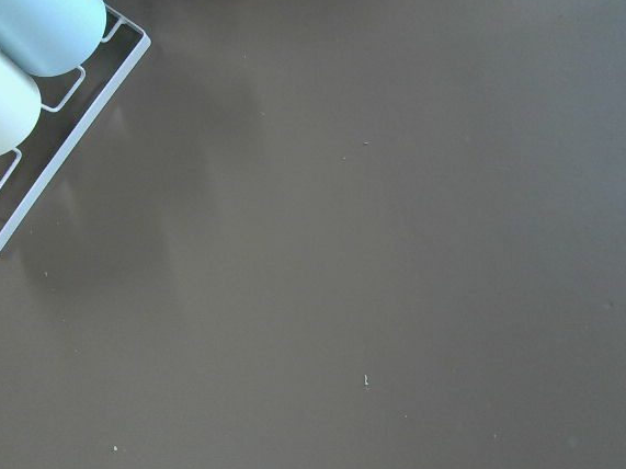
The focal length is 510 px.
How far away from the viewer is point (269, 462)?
39.8cm

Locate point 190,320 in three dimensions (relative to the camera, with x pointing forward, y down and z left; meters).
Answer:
(0.411, 0.070, 0.099)

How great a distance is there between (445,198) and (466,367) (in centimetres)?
13.5

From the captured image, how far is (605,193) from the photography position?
0.412 m

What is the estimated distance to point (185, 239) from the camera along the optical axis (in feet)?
1.373

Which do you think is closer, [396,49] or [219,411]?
[219,411]

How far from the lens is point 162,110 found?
0.430 metres

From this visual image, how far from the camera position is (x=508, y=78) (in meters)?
0.424

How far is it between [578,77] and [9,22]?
42.3 cm

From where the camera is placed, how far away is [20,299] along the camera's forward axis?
1.368 feet

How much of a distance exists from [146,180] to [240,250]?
99mm

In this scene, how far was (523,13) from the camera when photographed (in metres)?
0.429

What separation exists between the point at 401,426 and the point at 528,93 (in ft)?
0.948

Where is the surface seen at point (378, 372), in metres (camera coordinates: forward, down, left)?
(0.403, 0.109, -0.052)

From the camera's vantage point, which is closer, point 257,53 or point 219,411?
point 219,411

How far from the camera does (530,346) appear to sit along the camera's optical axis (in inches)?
15.79

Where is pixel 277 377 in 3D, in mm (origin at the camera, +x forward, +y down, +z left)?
(405, 114, 28)

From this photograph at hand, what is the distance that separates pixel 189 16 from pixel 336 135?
0.164 m

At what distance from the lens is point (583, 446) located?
1.284 ft

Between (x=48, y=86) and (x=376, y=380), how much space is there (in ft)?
1.206
